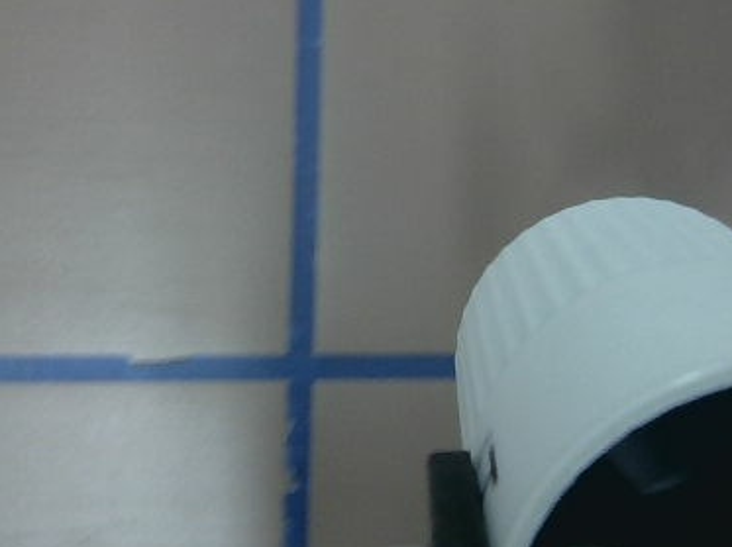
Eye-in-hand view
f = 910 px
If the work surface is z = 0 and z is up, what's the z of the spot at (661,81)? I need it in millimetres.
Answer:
Its height is 0 mm.
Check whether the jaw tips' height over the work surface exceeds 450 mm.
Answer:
no
